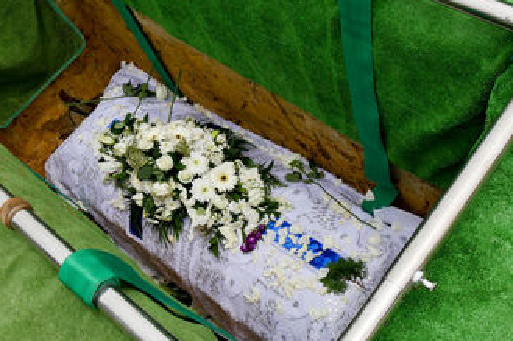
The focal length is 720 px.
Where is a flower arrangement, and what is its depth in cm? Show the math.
Position in the image: (189, 179)
Edge pixels: (99, 137), (276, 217)
Span in the image = √((276 - 99)² + (217 - 137)²) = 194 px
Actual span ≈ 69.0 cm
Depth = focal length × actual span / span in the image = 720 × 69.0 / 194 = 256.1 cm
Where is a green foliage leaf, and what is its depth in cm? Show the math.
Position in the image: (343, 274)
Edge pixels: (325, 285), (364, 263)
Span in the image = √((364 - 325)² + (285 - 263)²) = 45 px
Actual span ≈ 13.8 cm
Depth = focal length × actual span / span in the image = 720 × 13.8 / 45 = 220.8 cm
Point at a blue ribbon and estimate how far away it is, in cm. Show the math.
Position in the image: (312, 246)
Edge pixels: (268, 226), (337, 260)
Span in the image = √((337 - 268)² + (260 - 226)²) = 77 px
Actual span ≈ 24.5 cm
Depth = focal length × actual span / span in the image = 720 × 24.5 / 77 = 229.1 cm
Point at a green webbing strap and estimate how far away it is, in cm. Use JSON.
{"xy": [117, 274], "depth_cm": 157.7}
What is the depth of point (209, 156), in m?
2.593
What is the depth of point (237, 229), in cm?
241.8
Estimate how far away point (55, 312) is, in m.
1.601
